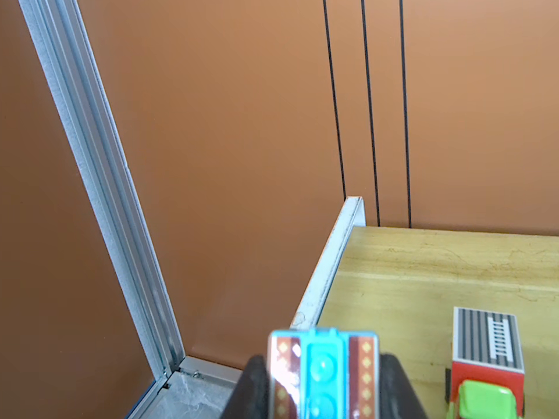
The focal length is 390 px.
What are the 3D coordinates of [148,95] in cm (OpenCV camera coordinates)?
(-16.2, -13.7, 49.9)

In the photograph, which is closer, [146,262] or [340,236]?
[340,236]

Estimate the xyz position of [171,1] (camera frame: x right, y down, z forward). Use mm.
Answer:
(-118, -216, 421)

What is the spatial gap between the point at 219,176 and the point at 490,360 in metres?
0.405

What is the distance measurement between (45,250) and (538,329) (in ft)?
1.765

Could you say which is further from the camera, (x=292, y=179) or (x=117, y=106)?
(x=117, y=106)

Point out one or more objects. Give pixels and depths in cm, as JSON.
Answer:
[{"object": "blue roof", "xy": [323, 408], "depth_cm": 8.4}, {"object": "aluminium post", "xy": [68, 103], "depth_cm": 51.7}, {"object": "red-and-green fire truck", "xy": [488, 417], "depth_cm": 14.6}]

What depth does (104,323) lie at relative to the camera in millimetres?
627

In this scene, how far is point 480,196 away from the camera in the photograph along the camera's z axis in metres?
0.375

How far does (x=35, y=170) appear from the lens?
508mm

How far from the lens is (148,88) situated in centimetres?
49.4

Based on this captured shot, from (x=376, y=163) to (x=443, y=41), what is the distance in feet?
0.443

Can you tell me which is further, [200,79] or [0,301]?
[0,301]

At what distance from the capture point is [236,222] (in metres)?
0.539

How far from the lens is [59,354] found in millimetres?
571

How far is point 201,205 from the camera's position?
0.551 meters

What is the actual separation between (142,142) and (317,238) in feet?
0.868

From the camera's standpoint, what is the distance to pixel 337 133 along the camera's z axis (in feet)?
1.348
